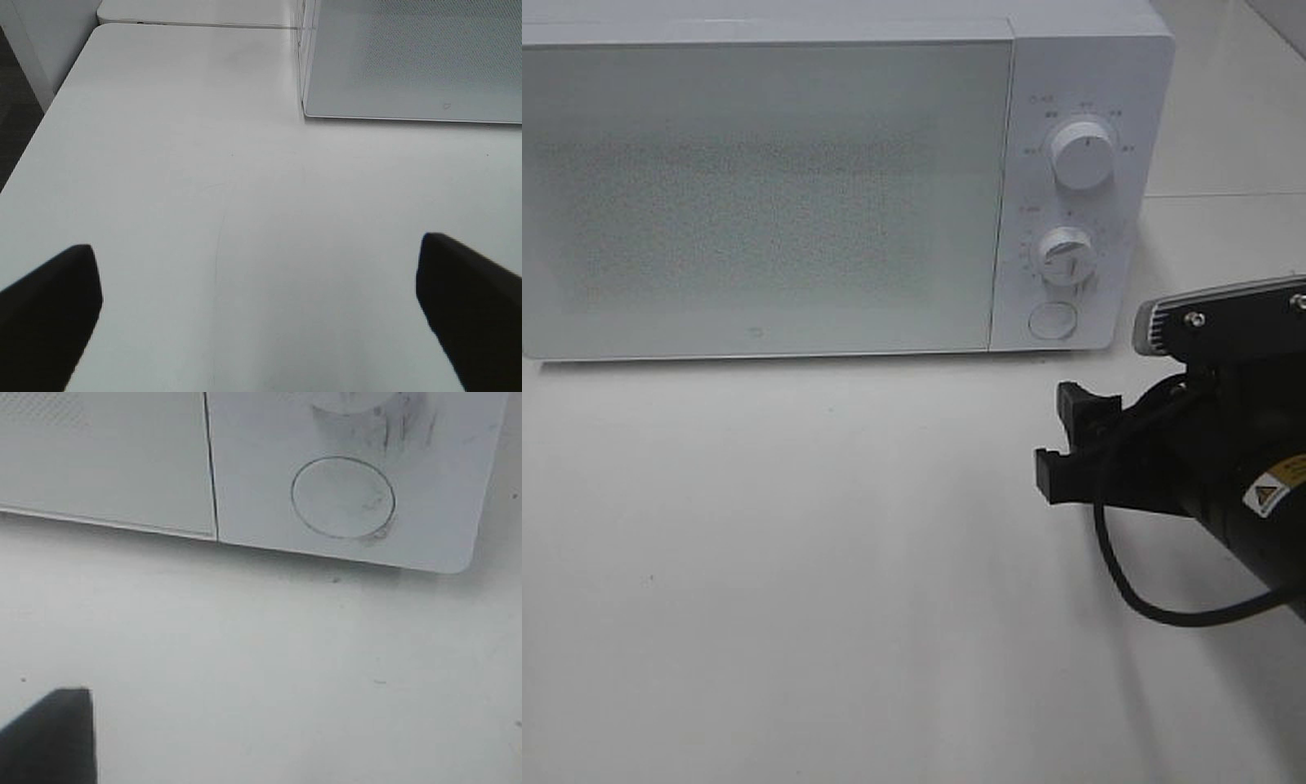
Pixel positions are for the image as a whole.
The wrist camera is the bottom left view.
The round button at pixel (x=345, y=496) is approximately 0.035 metres in width.
